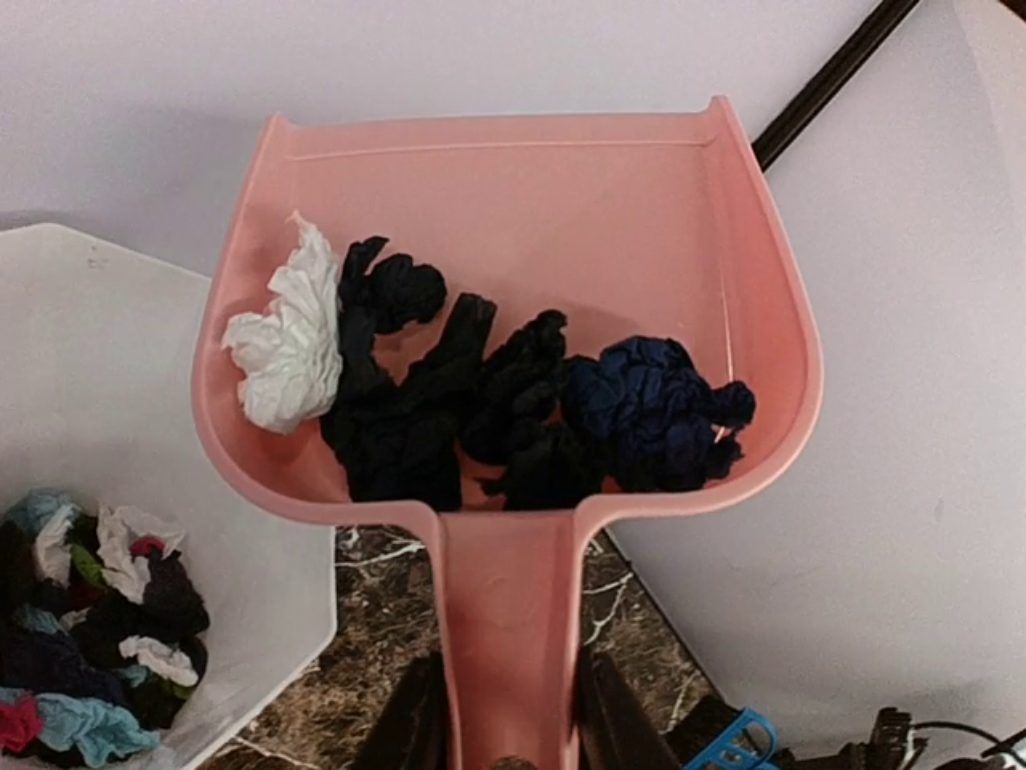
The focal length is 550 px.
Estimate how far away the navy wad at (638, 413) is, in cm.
12.7
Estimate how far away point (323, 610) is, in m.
0.164
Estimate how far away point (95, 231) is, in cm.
24.7
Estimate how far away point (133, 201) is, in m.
0.253
